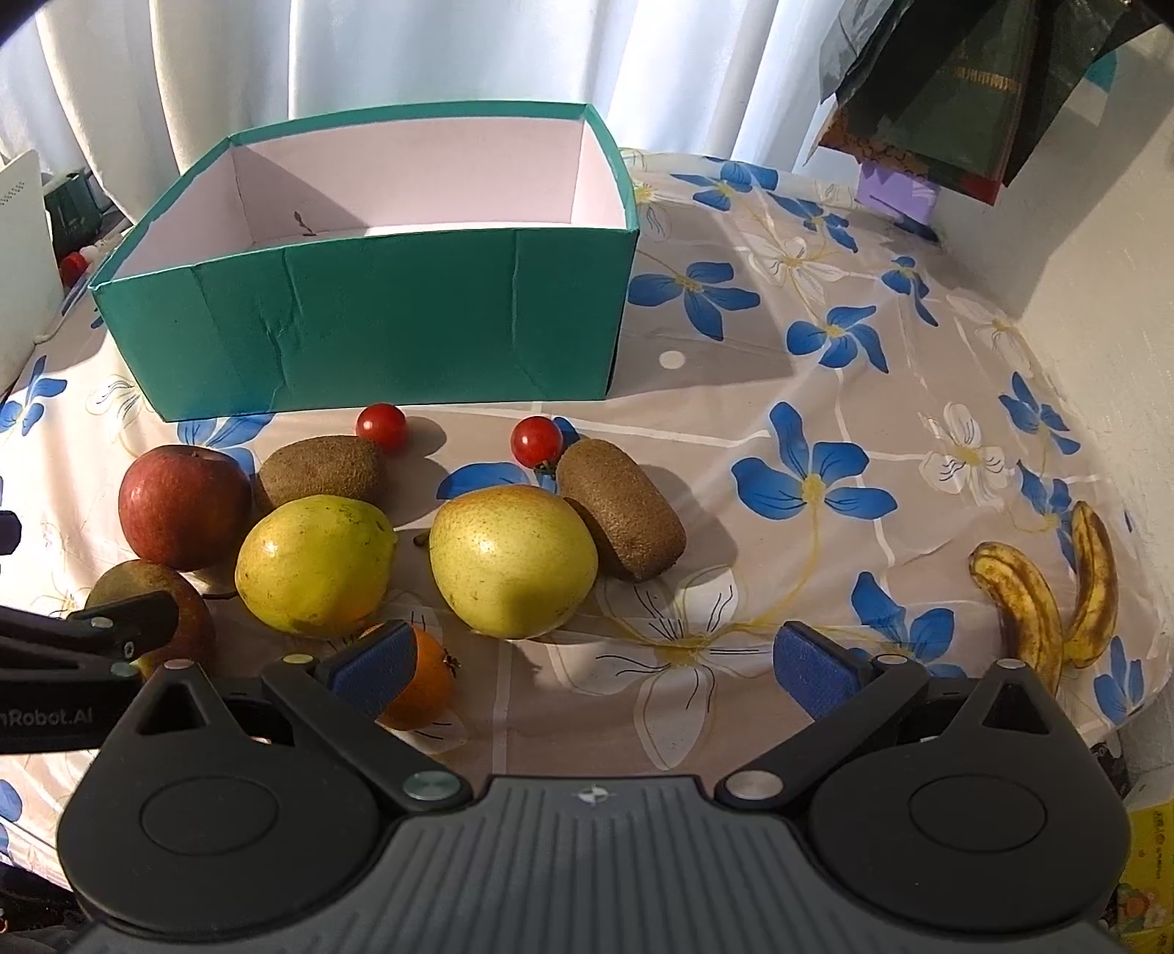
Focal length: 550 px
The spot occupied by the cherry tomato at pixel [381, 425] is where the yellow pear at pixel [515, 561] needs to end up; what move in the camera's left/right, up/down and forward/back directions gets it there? Left by 0.077 m, up by 0.057 m, forward by 0.062 m
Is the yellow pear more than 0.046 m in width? Yes
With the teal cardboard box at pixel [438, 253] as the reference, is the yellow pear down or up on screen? Down
